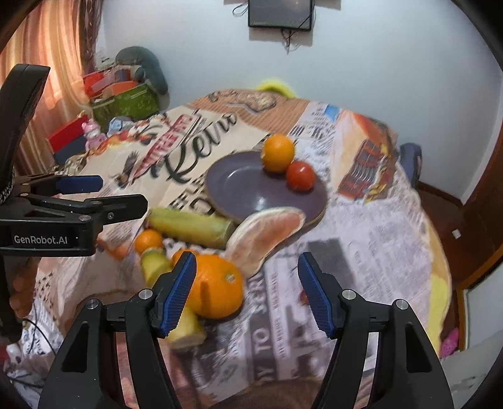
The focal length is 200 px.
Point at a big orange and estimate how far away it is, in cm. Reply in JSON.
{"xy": [217, 285], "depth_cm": 15.2}
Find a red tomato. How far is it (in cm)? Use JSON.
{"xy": [300, 176], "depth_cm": 29.0}
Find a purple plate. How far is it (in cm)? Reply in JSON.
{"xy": [248, 188], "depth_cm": 30.6}
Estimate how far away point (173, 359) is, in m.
0.129
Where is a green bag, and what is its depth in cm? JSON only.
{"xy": [126, 103], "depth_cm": 109.3}
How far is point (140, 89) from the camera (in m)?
1.164
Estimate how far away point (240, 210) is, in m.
0.268
